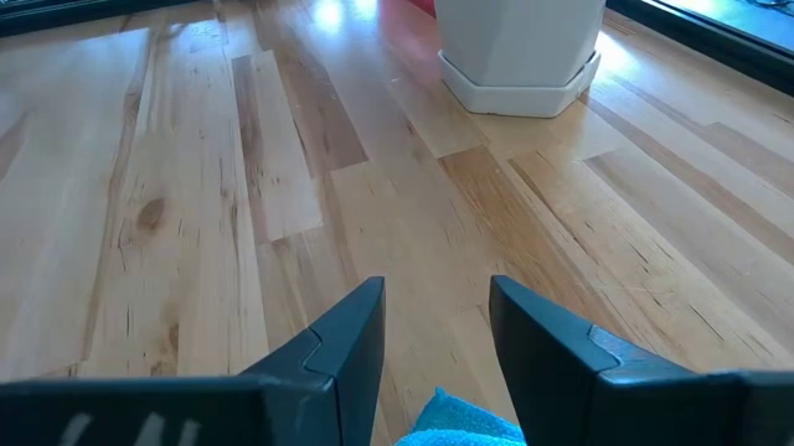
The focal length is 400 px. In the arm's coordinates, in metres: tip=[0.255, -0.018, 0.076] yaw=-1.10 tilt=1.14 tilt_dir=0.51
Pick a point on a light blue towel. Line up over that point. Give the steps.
Light blue towel: at (458, 425)
Going straight down, the gripper lands at: (447, 396)
Error right in the picture: about 0.003 m
Error up in the picture: about -0.010 m
Picture right, in the arm's axes = (cos(yaw), sin(yaw)) = (cos(-1.10), sin(-1.10)) = (0.454, -0.891)
Picture up, in the arm's axes = (-sin(yaw), cos(yaw)) = (0.891, 0.454)
Move = error right * picture right + error up * picture up = 0.003 * (0.454, -0.891) + (-0.010) * (0.891, 0.454) = (-0.008, -0.007) m
Goal = tip + move = (0.255, -0.018) + (-0.008, -0.007) = (0.247, -0.025) m
Distance to move = sqrt((-0.008)^2 + (-0.007)^2) = 0.011 m
Lined up already (within 0.02 m)? 0.011 < 0.02, so yes
